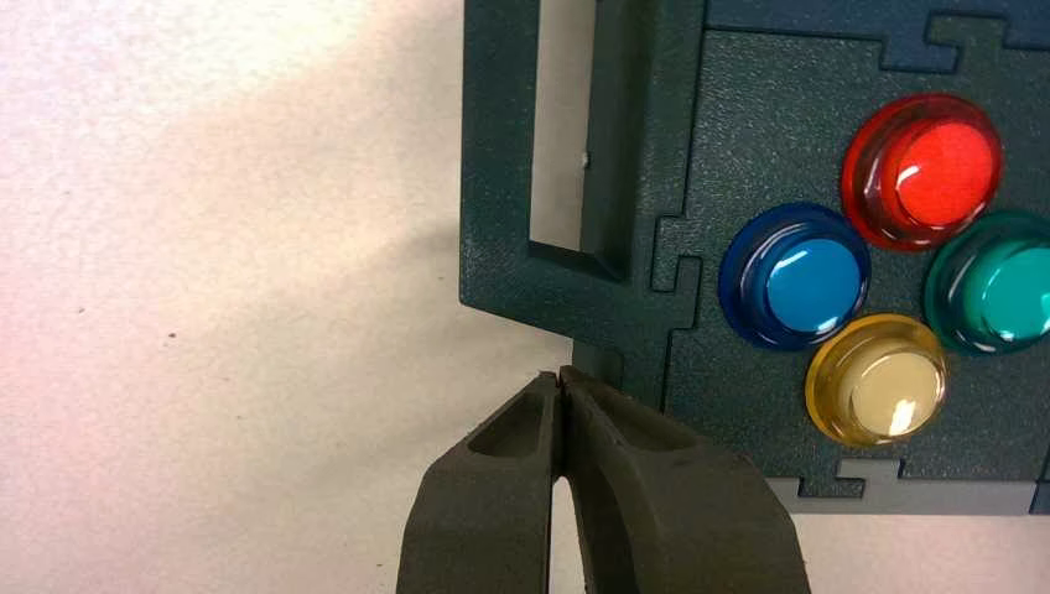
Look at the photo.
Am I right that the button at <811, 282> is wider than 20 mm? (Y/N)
Y.
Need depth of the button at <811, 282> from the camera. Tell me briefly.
111 mm from the camera.
